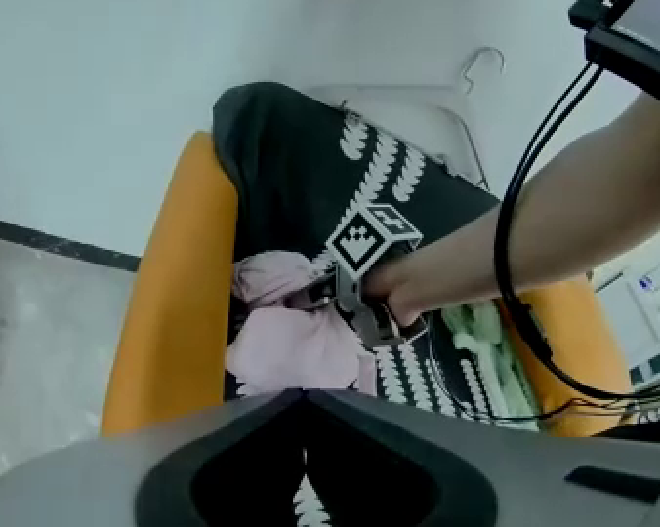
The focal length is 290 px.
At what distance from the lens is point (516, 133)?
501mm

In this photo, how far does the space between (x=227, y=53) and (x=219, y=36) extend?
2.8cm

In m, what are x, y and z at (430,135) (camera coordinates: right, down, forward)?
(0.183, -0.226, 0.492)

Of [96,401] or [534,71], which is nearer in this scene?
[534,71]

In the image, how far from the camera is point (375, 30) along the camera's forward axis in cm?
35.3

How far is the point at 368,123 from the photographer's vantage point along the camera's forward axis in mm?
449

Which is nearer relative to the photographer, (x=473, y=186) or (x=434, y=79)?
(x=434, y=79)

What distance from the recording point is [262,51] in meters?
0.356

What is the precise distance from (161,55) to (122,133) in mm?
164

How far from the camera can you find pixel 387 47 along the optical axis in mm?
374

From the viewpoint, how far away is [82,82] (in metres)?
0.323

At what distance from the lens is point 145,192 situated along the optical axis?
516mm

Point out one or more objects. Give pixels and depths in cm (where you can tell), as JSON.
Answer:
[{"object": "cloth", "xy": [295, 338]}, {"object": "white hanger", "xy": [471, 137]}, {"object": "seat", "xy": [424, 375], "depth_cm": 57.1}]

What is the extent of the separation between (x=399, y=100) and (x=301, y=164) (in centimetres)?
19.5

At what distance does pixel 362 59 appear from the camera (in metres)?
0.384

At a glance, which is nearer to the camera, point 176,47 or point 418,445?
point 418,445

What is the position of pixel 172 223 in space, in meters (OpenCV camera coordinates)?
(-0.186, -0.047, 0.319)
